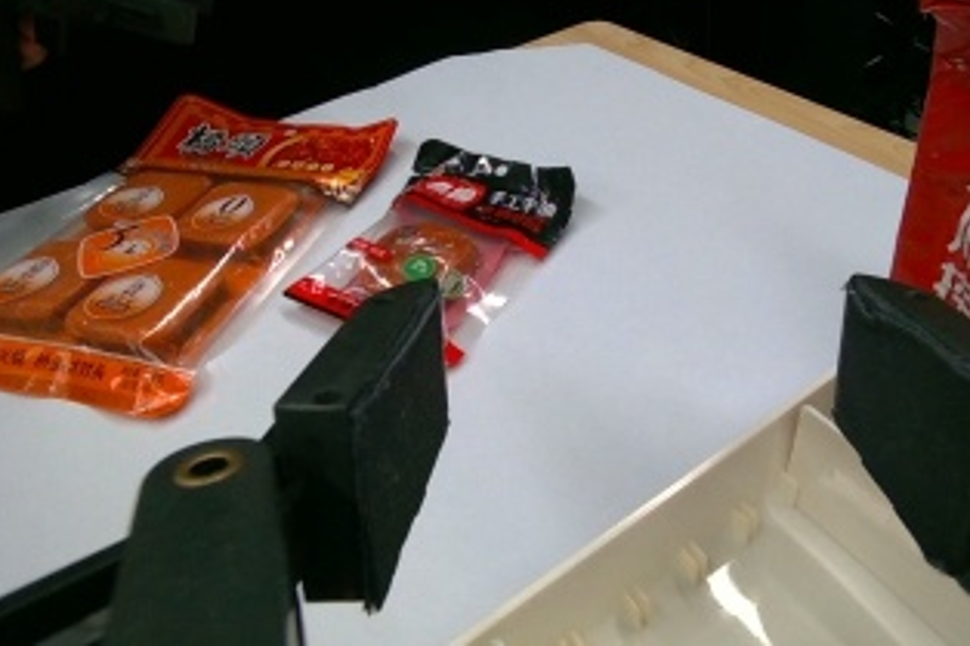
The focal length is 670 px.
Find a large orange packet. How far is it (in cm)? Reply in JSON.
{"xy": [94, 319], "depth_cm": 33.4}
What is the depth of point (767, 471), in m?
0.240
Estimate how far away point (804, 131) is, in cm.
49.5
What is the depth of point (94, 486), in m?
0.285
